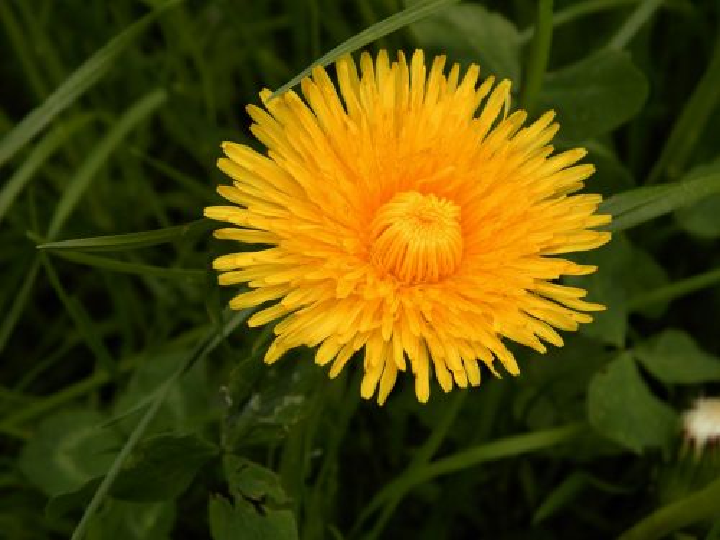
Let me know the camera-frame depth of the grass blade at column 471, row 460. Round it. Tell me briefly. Depth: 0.18 meters.
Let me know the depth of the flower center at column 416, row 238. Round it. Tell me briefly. Depth: 0.16 meters.
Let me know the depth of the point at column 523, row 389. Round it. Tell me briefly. Depth: 0.21 meters.
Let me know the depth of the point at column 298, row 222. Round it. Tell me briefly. Depth: 0.16 meters.
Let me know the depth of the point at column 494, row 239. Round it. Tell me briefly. Depth: 0.17 meters.
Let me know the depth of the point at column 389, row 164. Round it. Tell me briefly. Depth: 0.17 meters.
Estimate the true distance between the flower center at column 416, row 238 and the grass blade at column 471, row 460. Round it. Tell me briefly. approx 0.03 meters
